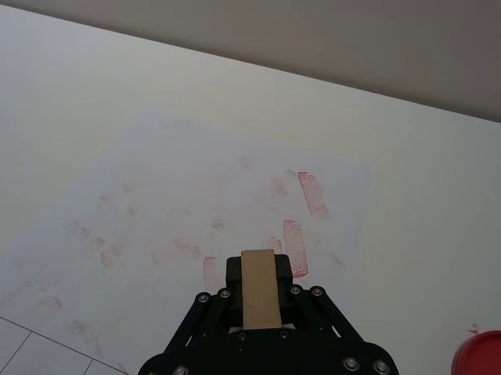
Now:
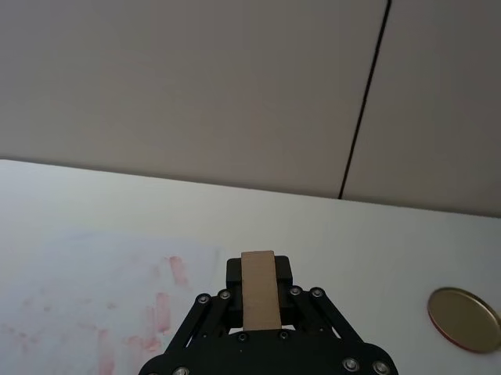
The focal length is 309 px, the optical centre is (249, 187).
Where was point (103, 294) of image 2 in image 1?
[206, 207]
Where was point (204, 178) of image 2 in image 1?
[338, 74]
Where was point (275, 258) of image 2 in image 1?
on the gripper
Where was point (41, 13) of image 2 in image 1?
out of view
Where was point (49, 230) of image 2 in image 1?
[131, 109]
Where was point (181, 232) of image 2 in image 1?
[311, 140]
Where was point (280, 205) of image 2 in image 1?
[455, 126]
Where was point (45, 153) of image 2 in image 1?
[126, 14]
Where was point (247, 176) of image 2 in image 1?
[407, 78]
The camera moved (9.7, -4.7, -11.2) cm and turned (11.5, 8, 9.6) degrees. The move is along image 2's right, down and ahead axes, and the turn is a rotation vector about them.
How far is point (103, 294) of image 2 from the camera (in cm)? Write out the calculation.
Same point in image 1: (206, 207)
Lens distortion: small
Without the rotation = (206, 207) rotated by (-11.5, -8, -9.6) degrees = (168, 284)
Disparity in x = 168 - 103 = 65 px
Pixels from centre = 168 - 249 = -81 px
Depth = (focal length * move right - pixels from centre * move ahead) / disparity = (309 * 9.7 - (-81) * (-11.2)) / 65 = (2997.3 - 907.2) / 65 = 2090.1 / 65 = 32.2 cm
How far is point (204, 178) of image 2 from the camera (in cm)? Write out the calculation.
Same point in image 1: (338, 74)
Lens distortion: small
Without the rotation = (338, 74) rotated by (-11.5, -8, -9.6) degrees = (276, 134)
Disparity in x = 276 - 204 = 72 px
Pixels from centre = 276 - 249 = 27 px
Depth = (focal length * move right - pixels from centre * move ahead) / disparity = (309 * 9.7 - 27 * (-11.2)) / 72 = (2997.3 - (-302.4)) / 72 = 3299.7 / 72 = 45.8 cm
